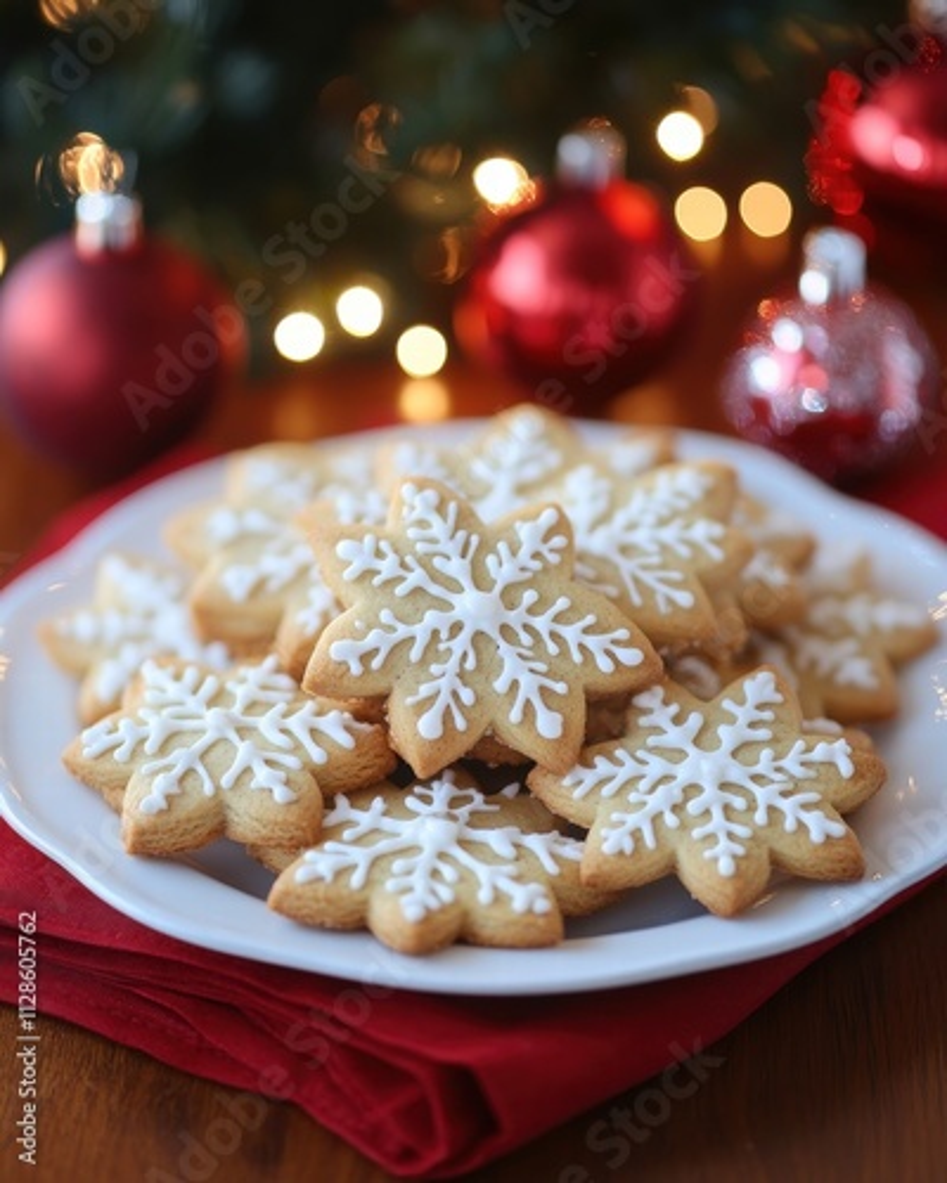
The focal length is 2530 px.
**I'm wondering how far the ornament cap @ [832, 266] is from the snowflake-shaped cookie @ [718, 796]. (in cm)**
About 21.8 centimeters.

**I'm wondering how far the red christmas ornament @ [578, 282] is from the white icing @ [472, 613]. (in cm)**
About 20.4 centimeters.

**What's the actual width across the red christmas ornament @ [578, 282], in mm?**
roughly 64 millimeters

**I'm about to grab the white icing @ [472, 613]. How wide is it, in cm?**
Best guess: 7.2 centimeters.

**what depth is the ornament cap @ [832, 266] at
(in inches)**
28.1 inches, roughly.

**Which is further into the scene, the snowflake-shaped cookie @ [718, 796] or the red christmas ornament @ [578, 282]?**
The red christmas ornament is more distant.

